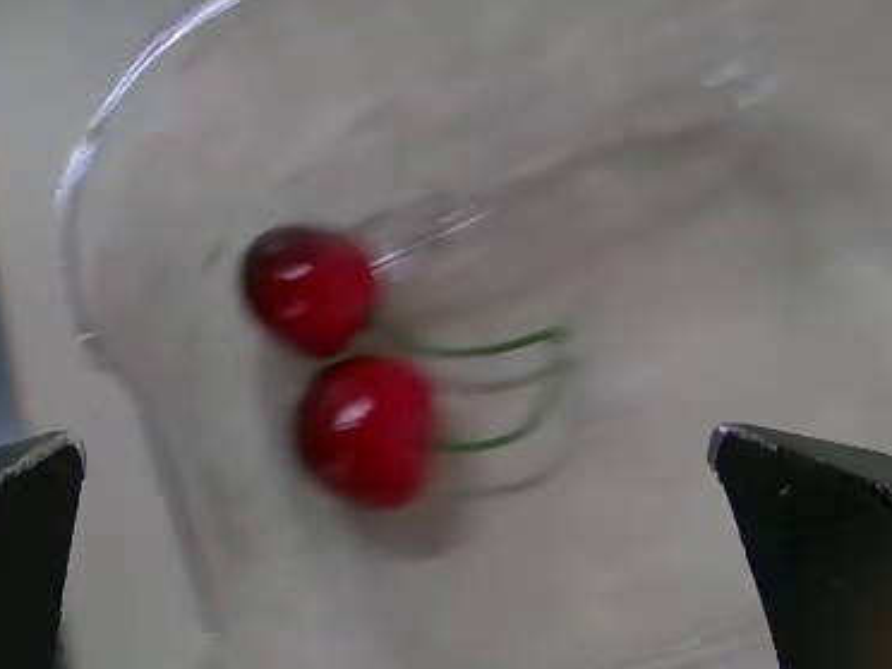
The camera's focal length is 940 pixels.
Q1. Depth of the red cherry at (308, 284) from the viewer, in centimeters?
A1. 19.2

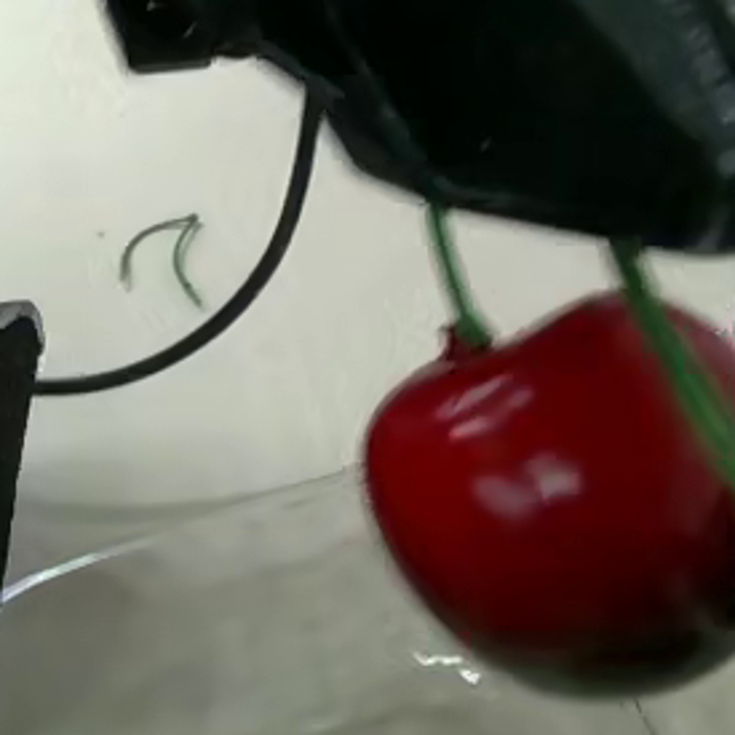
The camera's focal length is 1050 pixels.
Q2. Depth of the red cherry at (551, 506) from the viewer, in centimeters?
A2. 7.7

